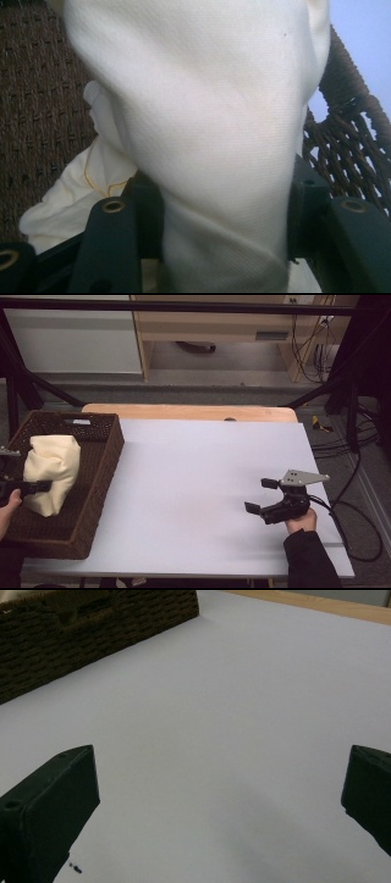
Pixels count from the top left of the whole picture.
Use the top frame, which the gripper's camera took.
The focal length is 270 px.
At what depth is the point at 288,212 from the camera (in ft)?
0.257

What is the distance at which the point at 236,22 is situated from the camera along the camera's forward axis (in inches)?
2.59

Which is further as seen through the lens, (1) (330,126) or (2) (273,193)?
(1) (330,126)

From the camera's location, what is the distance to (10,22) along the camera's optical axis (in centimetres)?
25.1

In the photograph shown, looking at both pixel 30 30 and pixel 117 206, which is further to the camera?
pixel 30 30

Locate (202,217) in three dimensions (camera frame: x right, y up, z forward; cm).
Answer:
(0.2, -2.0, 7.3)

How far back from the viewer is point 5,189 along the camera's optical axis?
206mm

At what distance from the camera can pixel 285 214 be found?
7.7 cm

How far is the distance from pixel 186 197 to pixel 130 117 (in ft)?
0.085

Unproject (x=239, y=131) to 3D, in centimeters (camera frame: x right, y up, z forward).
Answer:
(1.1, 0.4, 6.9)

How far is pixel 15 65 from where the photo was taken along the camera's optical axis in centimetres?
23.9

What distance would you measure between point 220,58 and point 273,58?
0.045ft

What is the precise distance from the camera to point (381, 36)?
1.072 feet

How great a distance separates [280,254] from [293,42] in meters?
0.060

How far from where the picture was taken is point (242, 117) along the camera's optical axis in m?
0.069

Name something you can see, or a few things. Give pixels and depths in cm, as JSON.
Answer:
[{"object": "woven basket wall", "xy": [11, 122], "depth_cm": 22.3}, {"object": "cloth", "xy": [219, 147], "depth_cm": 6.9}]

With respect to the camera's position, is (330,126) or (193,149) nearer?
(193,149)

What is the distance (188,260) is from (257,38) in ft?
0.210
